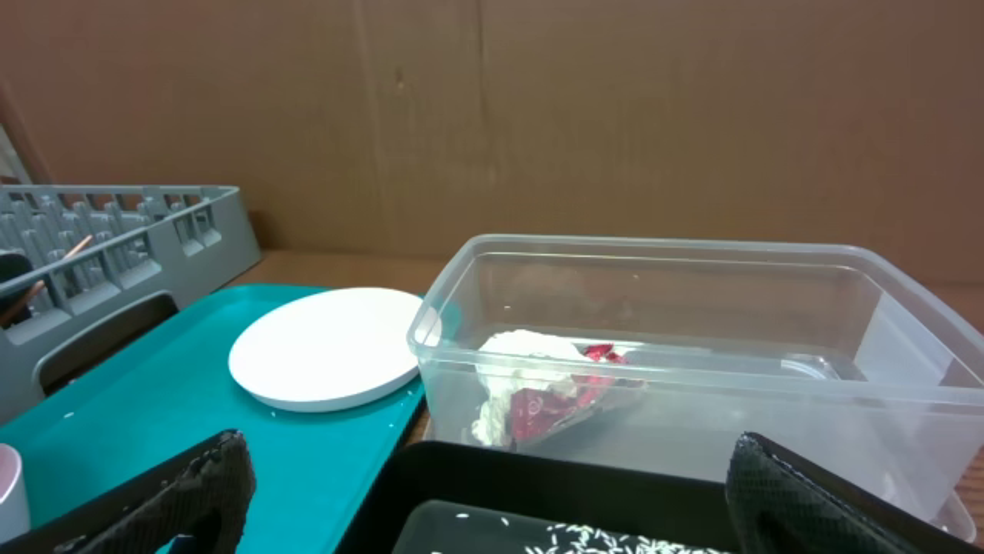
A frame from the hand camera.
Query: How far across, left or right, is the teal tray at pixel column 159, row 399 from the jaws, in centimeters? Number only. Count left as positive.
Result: 27.8
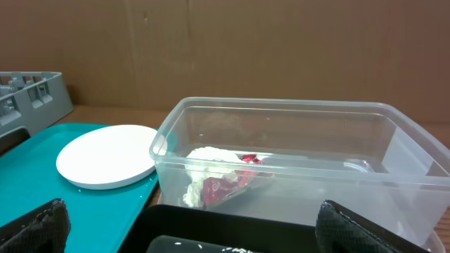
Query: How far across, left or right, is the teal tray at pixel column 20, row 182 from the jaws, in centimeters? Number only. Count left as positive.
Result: 27.8
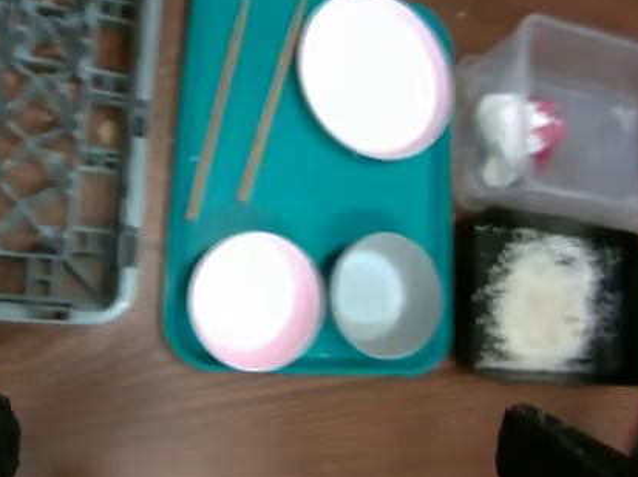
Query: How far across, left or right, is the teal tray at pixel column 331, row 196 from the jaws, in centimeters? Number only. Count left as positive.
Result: -7.4
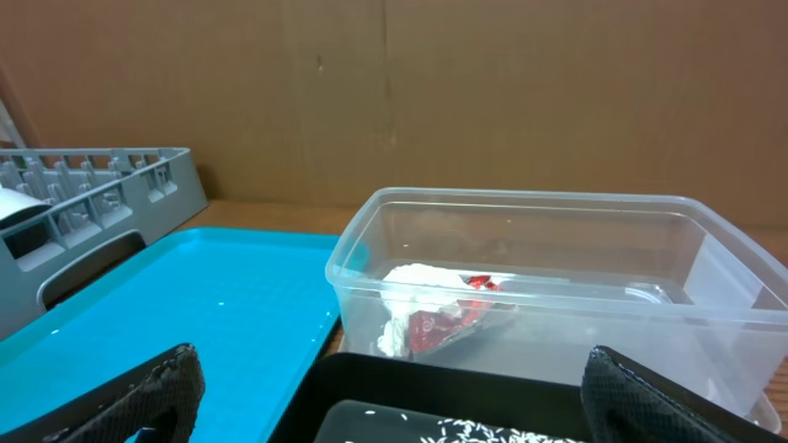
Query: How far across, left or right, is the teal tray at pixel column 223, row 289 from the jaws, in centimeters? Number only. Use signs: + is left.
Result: 19.4
